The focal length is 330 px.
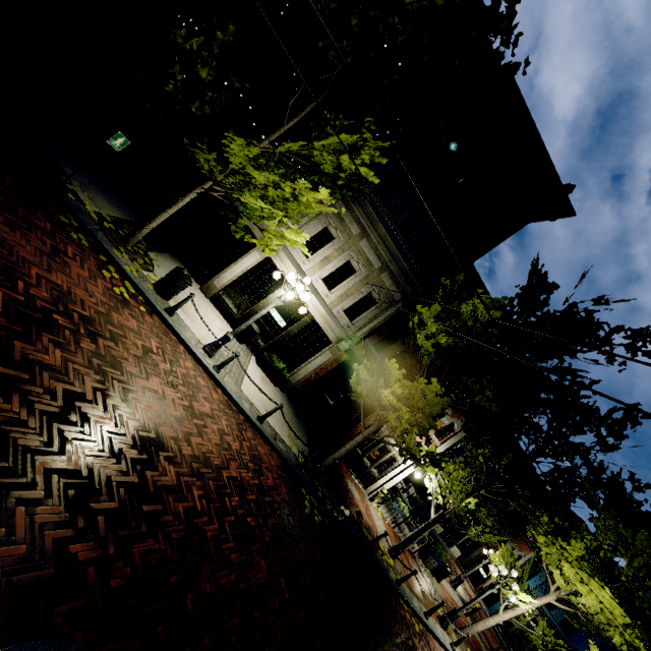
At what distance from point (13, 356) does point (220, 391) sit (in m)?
5.10

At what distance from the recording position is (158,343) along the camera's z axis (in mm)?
7625

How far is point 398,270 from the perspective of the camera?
13.4 meters

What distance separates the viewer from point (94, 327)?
596 centimetres

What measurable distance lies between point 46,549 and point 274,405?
872 cm

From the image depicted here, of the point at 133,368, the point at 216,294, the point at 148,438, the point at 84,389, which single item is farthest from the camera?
the point at 216,294

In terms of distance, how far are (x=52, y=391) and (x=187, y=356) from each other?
4.17 m

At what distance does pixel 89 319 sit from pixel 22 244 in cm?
163

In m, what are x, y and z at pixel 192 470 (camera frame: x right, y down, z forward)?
(-2.40, 2.62, 5.88)

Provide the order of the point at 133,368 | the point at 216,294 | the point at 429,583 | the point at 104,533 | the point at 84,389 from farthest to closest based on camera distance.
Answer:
the point at 429,583 > the point at 216,294 > the point at 133,368 > the point at 84,389 > the point at 104,533

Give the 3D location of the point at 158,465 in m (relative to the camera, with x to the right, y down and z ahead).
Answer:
(-2.68, 2.24, 5.21)

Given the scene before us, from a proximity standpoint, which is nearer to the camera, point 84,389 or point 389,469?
point 84,389

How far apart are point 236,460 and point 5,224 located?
6217 millimetres

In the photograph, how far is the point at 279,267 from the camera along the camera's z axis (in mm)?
12836

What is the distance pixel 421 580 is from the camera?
14898 mm

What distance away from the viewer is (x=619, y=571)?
12.1 metres

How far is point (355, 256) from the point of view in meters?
13.2

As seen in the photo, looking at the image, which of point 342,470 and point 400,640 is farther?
point 342,470

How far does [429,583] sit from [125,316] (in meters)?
18.0

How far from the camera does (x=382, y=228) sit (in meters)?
12.8

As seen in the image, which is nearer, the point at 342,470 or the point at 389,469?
the point at 342,470

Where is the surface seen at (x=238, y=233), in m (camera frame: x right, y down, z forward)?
(-2.16, -2.28, 8.07)

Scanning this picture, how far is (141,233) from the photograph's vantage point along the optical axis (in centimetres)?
916
